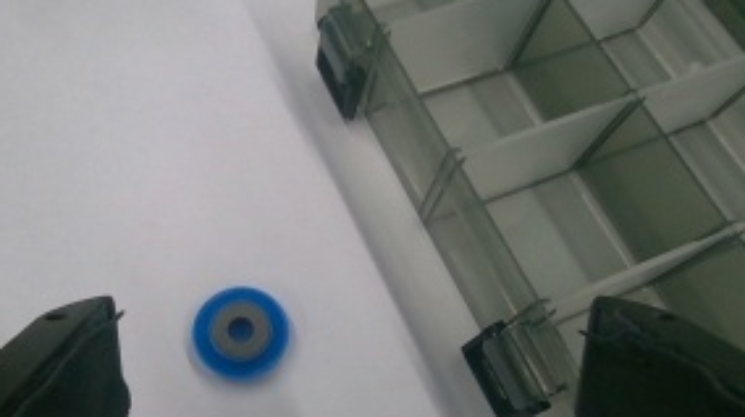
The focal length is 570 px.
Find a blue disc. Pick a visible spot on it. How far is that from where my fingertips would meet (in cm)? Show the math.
Where the fingertips would meet: pixel (342, 332), depth ≈ 11.2 cm
Blue disc: pixel (240, 334), depth ≈ 17.3 cm
Ahead = object depth - fingertip depth = 17.3 - 11.2 = 6.1 cm
Right of the fingertips ≈ -2.6 cm
Down from the fingertips ≈ 0.5 cm
Total distance = sqrt(ahead^2 + right^2 + down^2) = sqrt(6.1^2 + (-2.6)^2 + 0.5^2) = 6.6 cm
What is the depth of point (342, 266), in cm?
18.8
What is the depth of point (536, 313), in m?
0.14
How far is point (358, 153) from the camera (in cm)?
20.4
